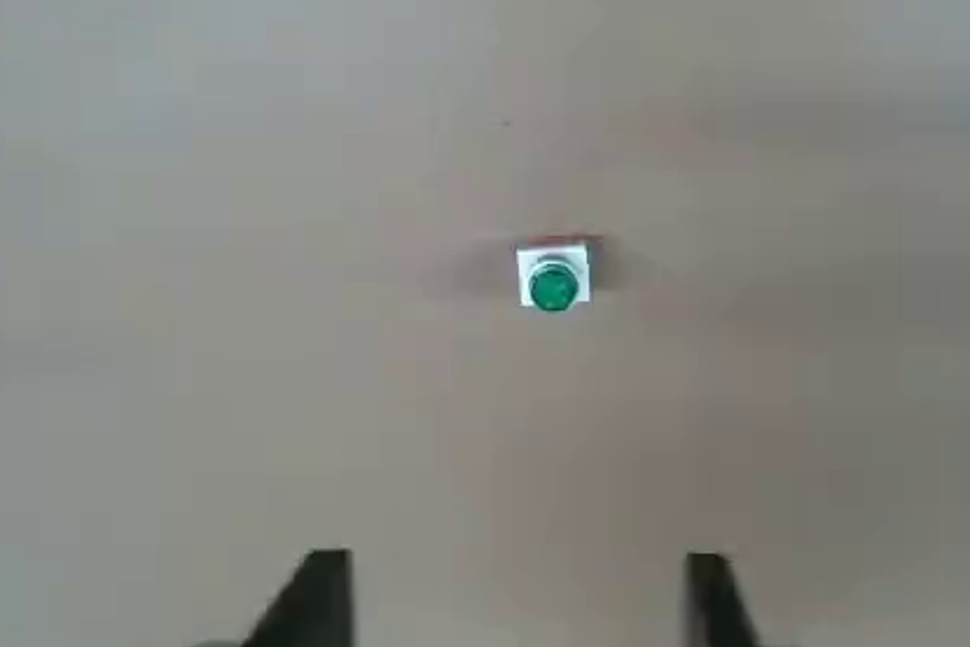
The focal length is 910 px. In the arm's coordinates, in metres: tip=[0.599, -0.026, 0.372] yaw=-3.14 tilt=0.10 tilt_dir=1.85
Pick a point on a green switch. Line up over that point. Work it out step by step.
Green switch: at (550, 283)
Spot straight below the gripper: (547, 260)
Offset right in the image ≈ 0.001 m
Offset up in the image ≈ -0.010 m
Image right, in the arm's axes = (cos(yaw), sin(yaw)) = (cos(-3.14), sin(-3.14)) = (-1.000, -0.002)
Image up, in the arm's axes = (-sin(yaw), cos(yaw)) = (0.002, -1.000)
Move = offset right × image right + offset up × image up = 0.001 × (-1.000, -0.002) + (-0.010) × (0.002, -1.000) = (-0.001, 0.010) m
Goal = tip + move = (0.599, -0.026) + (-0.001, 0.010) = (0.598, -0.016) m
Distance to move = √((-0.001)² + 0.010²) = 0.010 m
Lined up already (within 0.02 m)? 0.010 < 0.02, so yes
